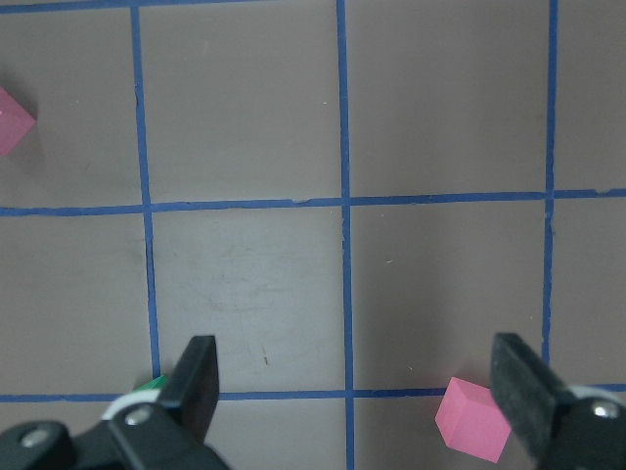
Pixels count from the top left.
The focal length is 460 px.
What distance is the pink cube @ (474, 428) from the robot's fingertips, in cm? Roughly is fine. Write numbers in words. Forty-two centimetres
